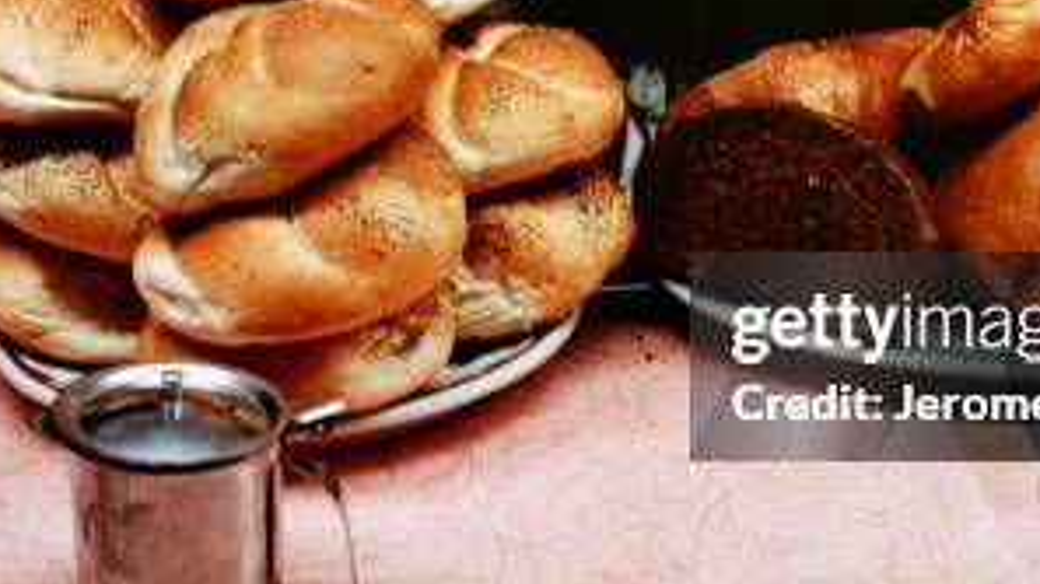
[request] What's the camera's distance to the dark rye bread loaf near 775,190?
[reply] 1.39 m
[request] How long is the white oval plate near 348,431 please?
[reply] 0.25 m
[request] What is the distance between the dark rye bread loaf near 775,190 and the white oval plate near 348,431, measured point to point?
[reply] 0.23 m
